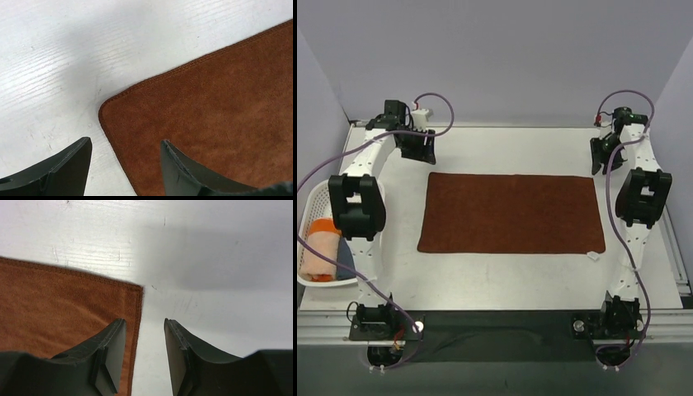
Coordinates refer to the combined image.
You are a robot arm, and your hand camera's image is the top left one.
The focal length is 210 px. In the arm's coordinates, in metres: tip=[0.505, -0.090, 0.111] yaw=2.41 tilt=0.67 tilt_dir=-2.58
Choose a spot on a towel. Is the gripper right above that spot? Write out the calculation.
Towel: at (217, 112)
Going straight down, the gripper lands at: (111, 115)
Error right in the image: about 0.135 m
Error up in the image: about -0.002 m
Image right, in the arm's axes = (cos(yaw), sin(yaw)) = (cos(2.41), sin(2.41)) = (-0.744, 0.668)
Image up, in the arm's axes = (-sin(yaw), cos(yaw)) = (-0.668, -0.744)
Move = error right * image right + error up * image up = 0.135 * (-0.744, 0.668) + (-0.002) * (-0.668, -0.744) = (-0.099, 0.092) m
Target = tip + move = (0.505, -0.090) + (-0.099, 0.092) = (0.406, 0.002) m
Distance to move = sqrt((-0.099)^2 + 0.092^2) = 0.135 m
Lined up (within 0.02 m)? 0.135 >= 0.02, so no
